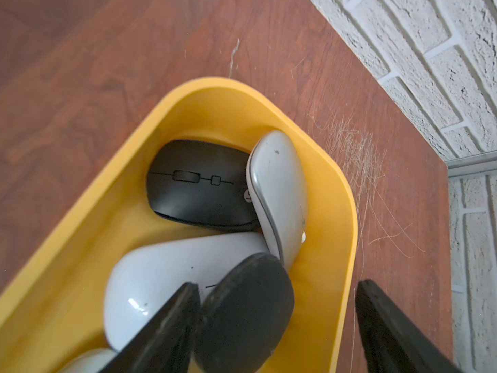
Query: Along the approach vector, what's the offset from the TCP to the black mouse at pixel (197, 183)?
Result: Roughly 2.8 in
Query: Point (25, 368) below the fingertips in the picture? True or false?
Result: True
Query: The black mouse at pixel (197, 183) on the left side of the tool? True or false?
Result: True
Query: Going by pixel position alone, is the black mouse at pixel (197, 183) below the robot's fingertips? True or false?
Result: False
